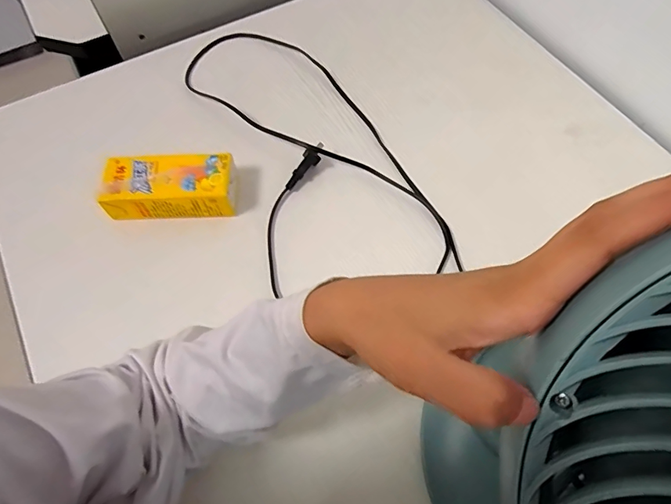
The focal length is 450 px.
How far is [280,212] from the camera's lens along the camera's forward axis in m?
0.490

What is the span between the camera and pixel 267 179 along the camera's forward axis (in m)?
0.499

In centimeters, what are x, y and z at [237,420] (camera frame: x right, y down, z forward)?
(-6.5, 11.1, 29.8)

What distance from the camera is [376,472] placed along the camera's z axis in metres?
0.378

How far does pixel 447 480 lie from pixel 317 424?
11.5 centimetres

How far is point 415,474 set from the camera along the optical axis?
0.372m

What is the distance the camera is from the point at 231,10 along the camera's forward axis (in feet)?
2.253

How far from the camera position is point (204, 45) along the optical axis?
0.610 m

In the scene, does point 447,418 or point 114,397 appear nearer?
point 114,397

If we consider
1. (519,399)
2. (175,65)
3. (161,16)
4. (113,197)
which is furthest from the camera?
(161,16)

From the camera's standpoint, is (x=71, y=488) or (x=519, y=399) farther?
(x=71, y=488)

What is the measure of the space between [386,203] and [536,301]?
352mm

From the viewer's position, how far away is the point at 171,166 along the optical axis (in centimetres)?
46.7

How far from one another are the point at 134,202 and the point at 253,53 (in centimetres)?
26.8

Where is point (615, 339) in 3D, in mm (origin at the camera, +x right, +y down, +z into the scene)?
(92, 29, 148)

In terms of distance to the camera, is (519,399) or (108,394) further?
(108,394)

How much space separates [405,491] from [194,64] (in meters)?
0.550

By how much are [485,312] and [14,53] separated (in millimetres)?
1943

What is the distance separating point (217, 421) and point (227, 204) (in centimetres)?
23.7

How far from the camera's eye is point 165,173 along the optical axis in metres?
0.463

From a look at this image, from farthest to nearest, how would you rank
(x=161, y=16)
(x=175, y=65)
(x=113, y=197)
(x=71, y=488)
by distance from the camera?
(x=161, y=16) → (x=175, y=65) → (x=113, y=197) → (x=71, y=488)

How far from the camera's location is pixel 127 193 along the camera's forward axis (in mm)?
449

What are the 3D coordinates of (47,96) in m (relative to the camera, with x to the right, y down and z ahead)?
(-0.365, -0.198, 0.571)
